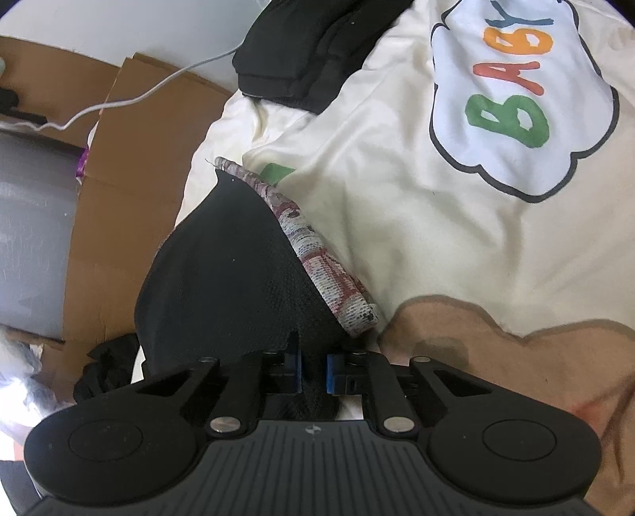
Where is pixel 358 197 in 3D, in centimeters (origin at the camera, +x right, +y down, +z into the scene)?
(2.7, -4.3, 17.6)

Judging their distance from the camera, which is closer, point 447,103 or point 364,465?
point 364,465

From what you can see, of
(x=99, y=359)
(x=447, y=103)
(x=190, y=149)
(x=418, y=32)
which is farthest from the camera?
(x=99, y=359)

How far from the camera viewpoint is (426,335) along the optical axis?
0.404ft

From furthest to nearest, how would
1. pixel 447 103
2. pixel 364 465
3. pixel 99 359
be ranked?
pixel 99 359 → pixel 447 103 → pixel 364 465

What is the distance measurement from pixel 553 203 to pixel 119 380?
0.831m

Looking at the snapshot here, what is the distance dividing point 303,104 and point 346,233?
0.482ft

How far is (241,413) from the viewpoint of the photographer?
0.196ft

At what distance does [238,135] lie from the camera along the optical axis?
34.0 centimetres

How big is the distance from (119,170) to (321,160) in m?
0.438

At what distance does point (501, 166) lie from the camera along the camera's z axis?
0.117 meters

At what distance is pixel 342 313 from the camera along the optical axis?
0.398ft

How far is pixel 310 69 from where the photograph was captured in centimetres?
22.2

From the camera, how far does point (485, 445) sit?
0.145 ft

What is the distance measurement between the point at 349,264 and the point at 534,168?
4.70 inches

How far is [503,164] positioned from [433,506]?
0.466 ft

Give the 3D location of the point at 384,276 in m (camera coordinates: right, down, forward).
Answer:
(0.037, 0.004, 0.153)

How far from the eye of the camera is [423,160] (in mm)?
152

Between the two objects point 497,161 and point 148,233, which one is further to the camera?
point 148,233

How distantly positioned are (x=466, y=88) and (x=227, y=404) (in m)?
0.184

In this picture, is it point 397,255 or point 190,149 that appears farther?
point 190,149

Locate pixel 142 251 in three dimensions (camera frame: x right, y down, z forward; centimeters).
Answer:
(-37.6, -3.6, 56.9)

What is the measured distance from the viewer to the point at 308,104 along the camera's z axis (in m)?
0.238
